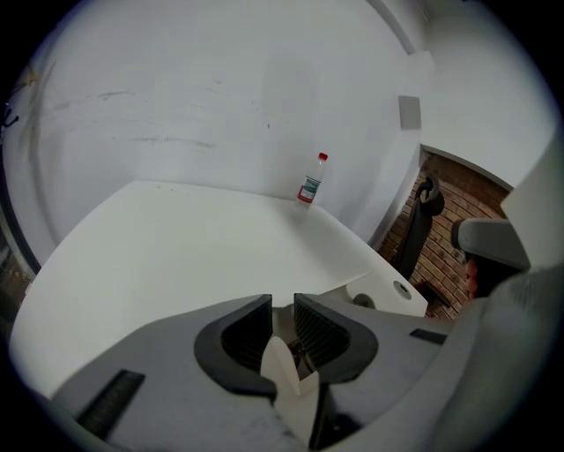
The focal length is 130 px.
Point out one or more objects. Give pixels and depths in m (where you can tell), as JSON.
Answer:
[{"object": "bottle", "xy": [309, 181], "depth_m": 0.485}, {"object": "case", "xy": [284, 368]}]

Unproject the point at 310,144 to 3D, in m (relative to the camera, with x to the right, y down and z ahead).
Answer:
(0.121, -0.343, 0.506)

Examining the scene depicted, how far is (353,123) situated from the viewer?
1.685ft

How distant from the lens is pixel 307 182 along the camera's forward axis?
49.0 cm

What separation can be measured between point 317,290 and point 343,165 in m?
0.65

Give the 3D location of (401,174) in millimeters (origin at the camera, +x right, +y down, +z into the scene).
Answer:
(804, -344, 686)

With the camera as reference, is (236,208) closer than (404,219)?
Yes

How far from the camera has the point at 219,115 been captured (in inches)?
13.14

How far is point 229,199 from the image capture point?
1.344 ft

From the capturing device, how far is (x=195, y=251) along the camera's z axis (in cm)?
19.8

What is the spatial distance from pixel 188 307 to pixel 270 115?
56.2 centimetres

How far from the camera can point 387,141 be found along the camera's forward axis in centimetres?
65.4

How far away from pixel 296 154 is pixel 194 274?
0.54m

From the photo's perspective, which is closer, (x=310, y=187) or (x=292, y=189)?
(x=310, y=187)

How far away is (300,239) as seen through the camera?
1.115 feet

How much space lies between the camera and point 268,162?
48.9 centimetres

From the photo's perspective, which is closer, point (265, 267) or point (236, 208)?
point (265, 267)

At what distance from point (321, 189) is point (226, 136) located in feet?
1.60
